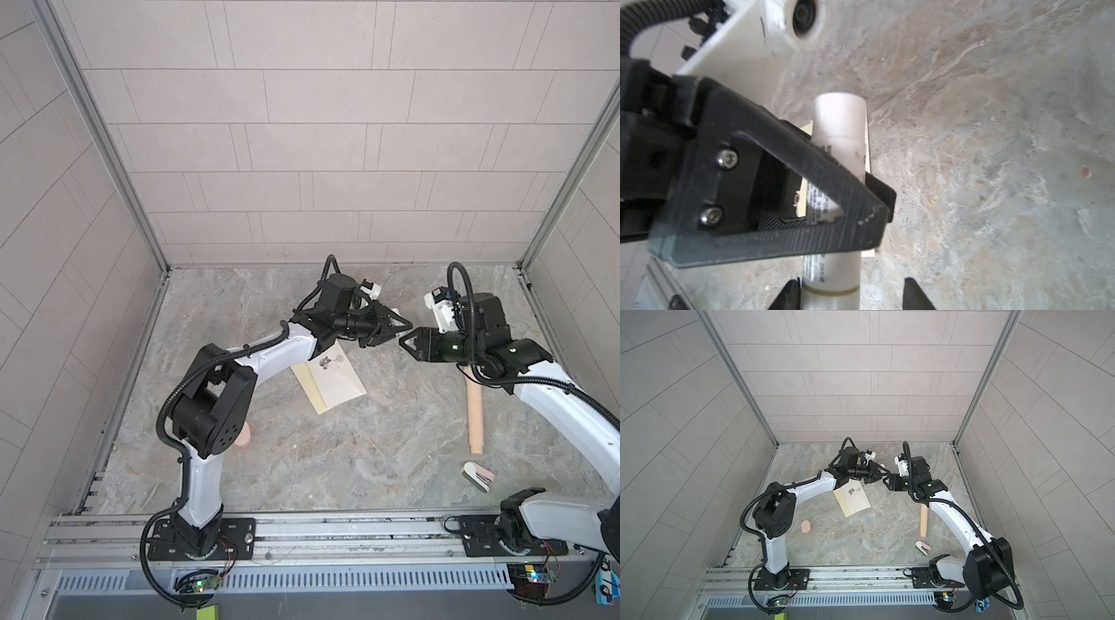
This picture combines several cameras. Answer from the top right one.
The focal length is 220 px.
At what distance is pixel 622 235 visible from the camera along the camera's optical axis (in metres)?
0.073

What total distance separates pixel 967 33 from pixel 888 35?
0.414 feet

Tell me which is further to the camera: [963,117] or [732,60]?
[963,117]

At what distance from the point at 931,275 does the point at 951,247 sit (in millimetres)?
38

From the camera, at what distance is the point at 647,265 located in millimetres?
568

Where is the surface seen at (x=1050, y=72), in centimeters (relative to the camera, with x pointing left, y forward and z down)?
(-19.7, 26.8, -8.3)

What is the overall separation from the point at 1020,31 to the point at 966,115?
0.368 ft

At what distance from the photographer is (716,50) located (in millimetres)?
102

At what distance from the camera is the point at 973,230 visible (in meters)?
0.253

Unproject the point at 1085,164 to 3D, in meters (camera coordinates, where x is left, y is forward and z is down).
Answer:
(-0.204, 0.231, 0.009)

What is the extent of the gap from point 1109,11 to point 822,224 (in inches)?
14.07

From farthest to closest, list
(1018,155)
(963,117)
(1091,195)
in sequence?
(963,117), (1018,155), (1091,195)

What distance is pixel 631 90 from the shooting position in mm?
69

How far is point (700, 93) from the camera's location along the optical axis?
0.079 m

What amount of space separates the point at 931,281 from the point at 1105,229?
0.524ft

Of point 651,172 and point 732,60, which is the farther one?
point 732,60

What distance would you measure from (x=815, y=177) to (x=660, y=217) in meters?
0.062

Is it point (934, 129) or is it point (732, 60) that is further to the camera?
point (934, 129)

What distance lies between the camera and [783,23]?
0.359ft

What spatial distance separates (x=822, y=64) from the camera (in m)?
0.453

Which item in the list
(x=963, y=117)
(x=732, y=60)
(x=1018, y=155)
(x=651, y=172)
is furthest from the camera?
(x=963, y=117)

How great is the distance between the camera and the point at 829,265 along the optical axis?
0.270 ft

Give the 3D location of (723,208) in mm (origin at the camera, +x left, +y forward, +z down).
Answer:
(56, 80, 20)
